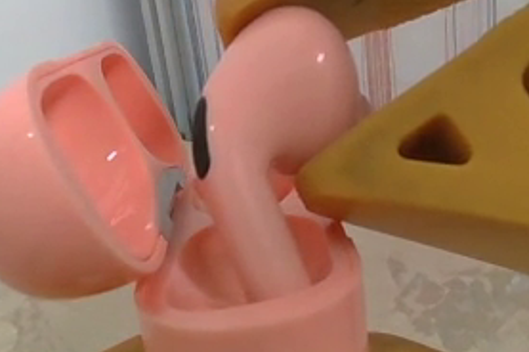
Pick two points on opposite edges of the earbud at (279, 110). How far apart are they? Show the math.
True size ≈ 2.4 cm
Endpoints: (233, 258), (311, 12)
Size in the image = sqrt((311 - 233)^2 + (258 - 12)^2) = 258 px
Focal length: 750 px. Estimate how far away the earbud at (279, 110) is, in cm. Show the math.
Distance from the camera = focal length * true size / size in the image = 750 * 2.4 / 258 = 7.0 cm
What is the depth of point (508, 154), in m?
0.063
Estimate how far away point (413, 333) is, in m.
0.512
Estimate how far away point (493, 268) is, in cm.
56.7
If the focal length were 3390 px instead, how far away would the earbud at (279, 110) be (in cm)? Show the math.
Distance from the camera = focal length * true size / size in the image = 3390 * 2.4 / 258 = 31.5 cm
